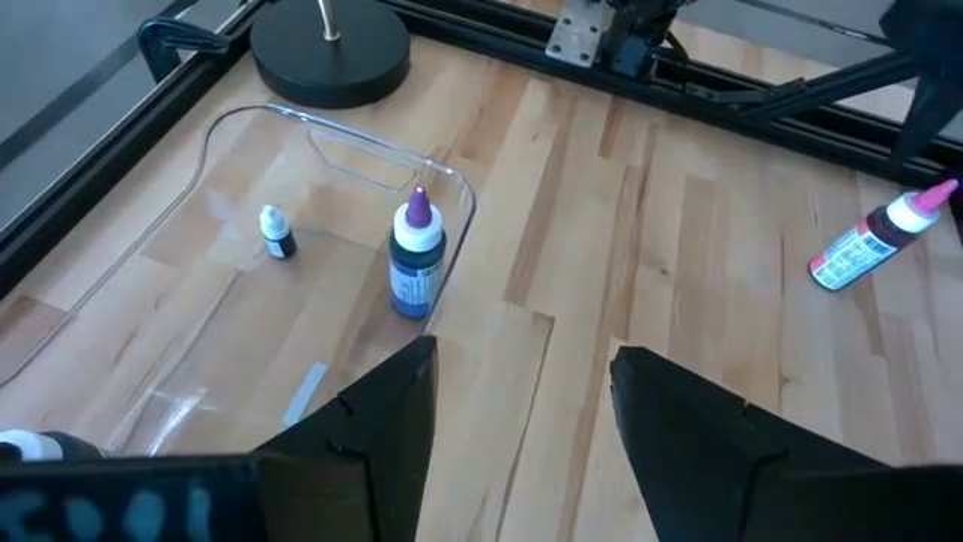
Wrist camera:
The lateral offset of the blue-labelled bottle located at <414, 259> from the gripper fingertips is 5.2 cm left.
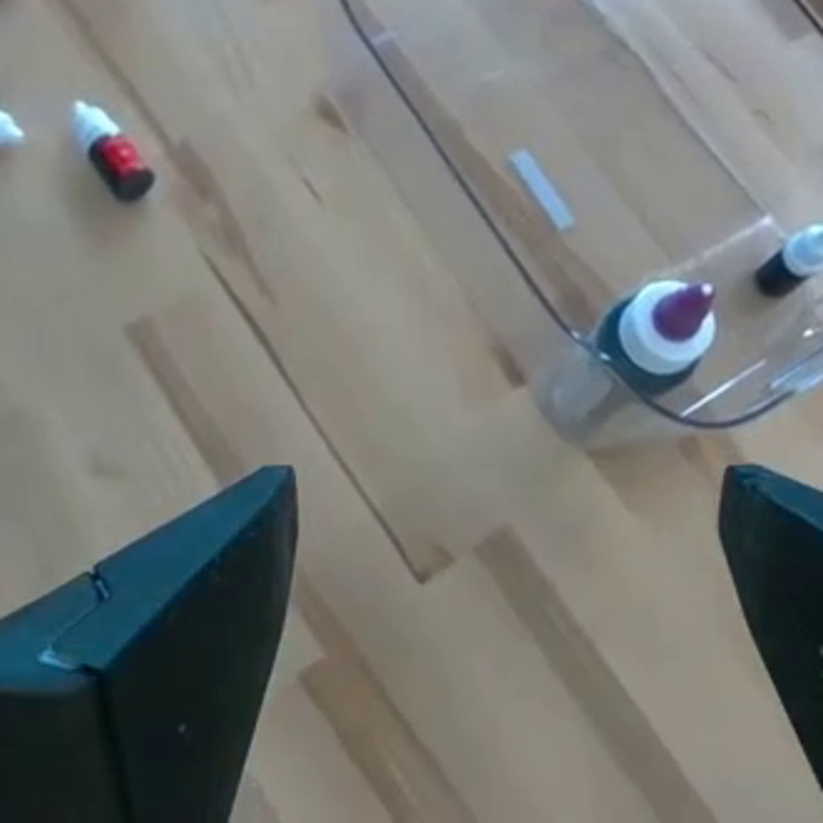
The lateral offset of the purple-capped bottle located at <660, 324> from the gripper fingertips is 5.4 cm right.
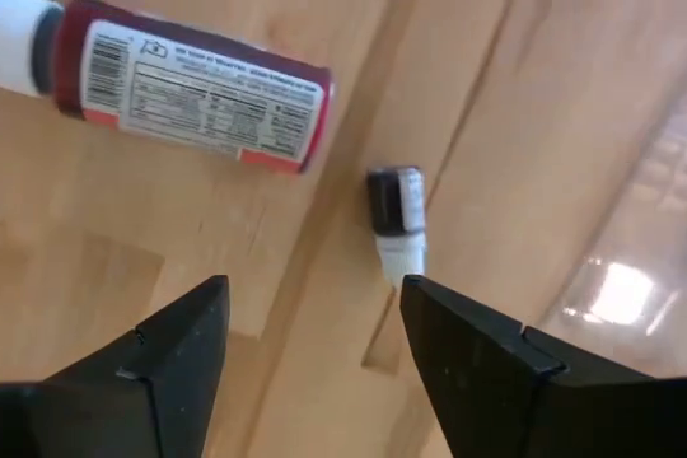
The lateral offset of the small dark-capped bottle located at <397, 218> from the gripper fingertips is 2.9 cm right.
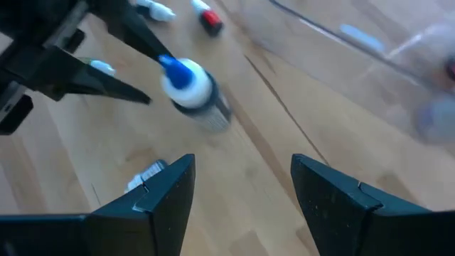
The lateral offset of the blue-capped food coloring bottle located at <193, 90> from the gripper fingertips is 3.0 cm left.
